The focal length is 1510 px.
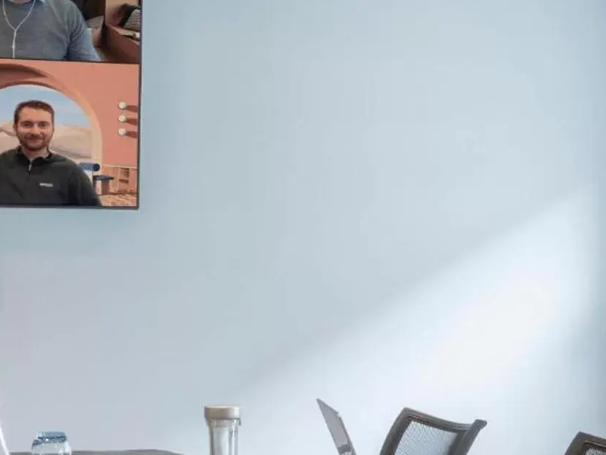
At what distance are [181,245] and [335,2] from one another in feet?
3.82

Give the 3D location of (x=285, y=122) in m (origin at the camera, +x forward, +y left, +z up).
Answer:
(5.97, 0.07, 0.41)

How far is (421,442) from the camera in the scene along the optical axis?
12.0 ft

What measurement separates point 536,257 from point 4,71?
2.36m

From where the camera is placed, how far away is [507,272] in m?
6.32

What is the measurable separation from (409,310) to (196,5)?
58.6 inches

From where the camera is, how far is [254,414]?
19.2ft

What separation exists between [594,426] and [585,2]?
1.79 metres

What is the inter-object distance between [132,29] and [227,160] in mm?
654

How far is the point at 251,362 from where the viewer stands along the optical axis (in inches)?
231

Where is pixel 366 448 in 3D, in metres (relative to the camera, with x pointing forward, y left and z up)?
(5.97, -0.25, -0.87)

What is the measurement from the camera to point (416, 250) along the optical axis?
243 inches

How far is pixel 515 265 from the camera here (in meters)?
6.33

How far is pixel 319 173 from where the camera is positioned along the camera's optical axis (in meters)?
6.02

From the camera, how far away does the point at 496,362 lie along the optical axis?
628 cm

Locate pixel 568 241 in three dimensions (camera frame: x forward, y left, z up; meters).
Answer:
(6.43, -1.11, -0.06)

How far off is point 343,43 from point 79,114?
117cm

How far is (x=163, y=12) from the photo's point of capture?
5.78m
